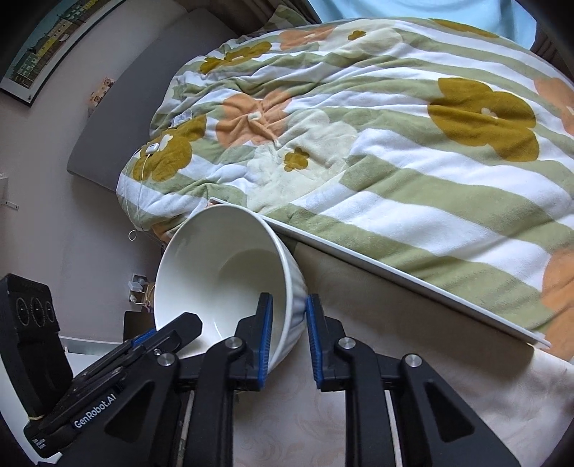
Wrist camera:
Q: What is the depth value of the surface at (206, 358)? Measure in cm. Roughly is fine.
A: Close to 7 centimetres.
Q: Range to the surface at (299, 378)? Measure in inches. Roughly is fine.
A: Close to 5 inches.
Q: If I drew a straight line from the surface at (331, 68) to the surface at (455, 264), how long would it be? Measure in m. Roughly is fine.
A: It comes to 0.50 metres.
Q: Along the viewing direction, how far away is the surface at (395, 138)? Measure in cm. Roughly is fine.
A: It's 29 centimetres away.
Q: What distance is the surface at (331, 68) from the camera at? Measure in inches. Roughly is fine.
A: That's 16 inches.
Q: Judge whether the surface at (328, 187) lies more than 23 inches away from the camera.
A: no
